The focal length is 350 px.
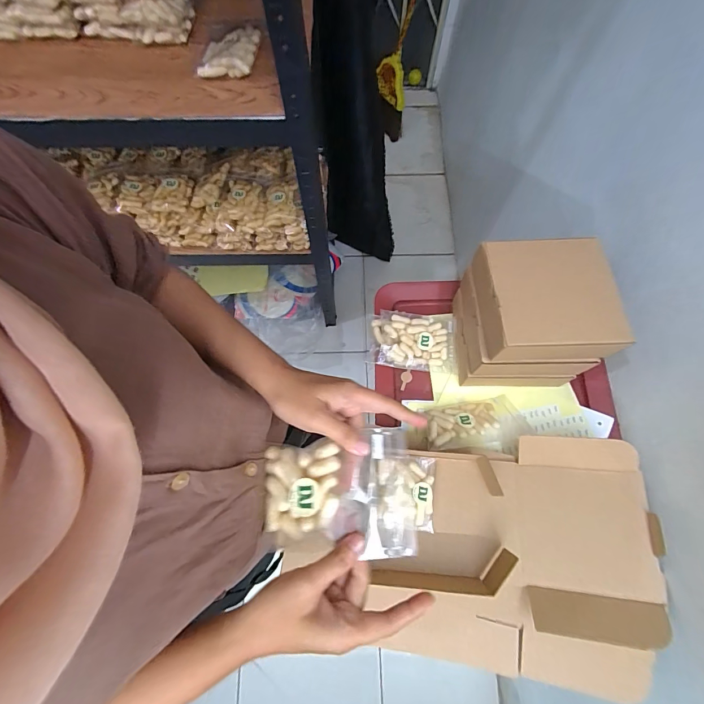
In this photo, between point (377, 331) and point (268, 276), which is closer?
point (377, 331)

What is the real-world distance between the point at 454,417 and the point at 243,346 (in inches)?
14.02

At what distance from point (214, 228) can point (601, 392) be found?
2.795ft

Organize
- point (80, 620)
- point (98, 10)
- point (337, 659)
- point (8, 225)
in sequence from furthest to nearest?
point (337, 659) > point (98, 10) > point (8, 225) > point (80, 620)

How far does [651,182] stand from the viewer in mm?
1118

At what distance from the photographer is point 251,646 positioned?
0.797 ft

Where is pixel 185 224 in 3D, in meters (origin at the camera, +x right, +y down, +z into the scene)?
(-0.392, -0.301, 0.830)

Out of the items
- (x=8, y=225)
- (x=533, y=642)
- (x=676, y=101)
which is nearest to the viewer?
(x=8, y=225)

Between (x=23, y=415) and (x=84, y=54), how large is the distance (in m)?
0.789

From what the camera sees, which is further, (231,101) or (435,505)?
(231,101)

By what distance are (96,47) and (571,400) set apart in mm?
988

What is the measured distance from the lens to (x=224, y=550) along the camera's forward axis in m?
0.271

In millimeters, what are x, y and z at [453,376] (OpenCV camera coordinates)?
(171, 40, 593)

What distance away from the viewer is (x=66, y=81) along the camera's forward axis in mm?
559

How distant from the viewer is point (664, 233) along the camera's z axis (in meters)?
1.143

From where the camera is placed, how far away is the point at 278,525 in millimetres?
297

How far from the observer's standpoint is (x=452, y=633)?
1.485 feet

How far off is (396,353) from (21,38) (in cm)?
81.6

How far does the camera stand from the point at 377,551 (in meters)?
0.273

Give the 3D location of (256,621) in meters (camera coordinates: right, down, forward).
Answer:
(-0.065, 0.184, 0.241)

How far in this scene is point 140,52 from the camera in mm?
599

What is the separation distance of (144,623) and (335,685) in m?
1.299

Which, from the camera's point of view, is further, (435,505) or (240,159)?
(240,159)
